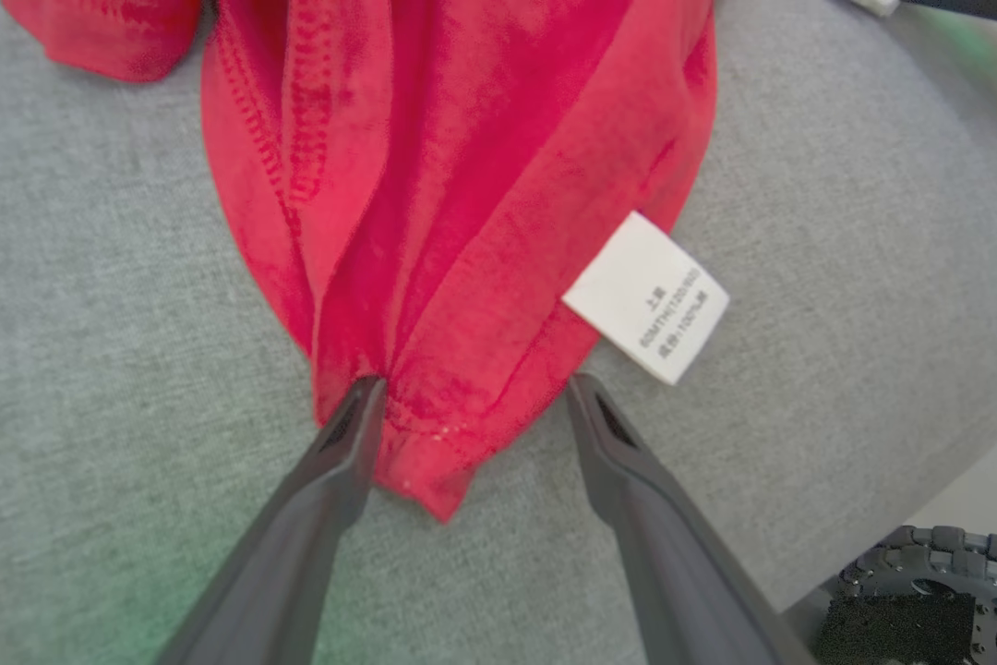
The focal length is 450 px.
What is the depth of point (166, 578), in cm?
7.7
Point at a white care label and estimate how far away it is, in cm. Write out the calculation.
Position in the image: (646, 298)
Edges: (597, 256), (705, 342)
Size in the image = sqrt((705 - 597)^2 + (342 - 256)^2) = 138 px
Actual size: about 3.6 cm
Depth = focal length * actual size / size in the image = 450 * 3.6 / 138 = 11.7 cm
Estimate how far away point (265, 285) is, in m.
0.093
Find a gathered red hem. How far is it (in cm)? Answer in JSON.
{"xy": [449, 186], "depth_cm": 10.9}
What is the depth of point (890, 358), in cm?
13.7
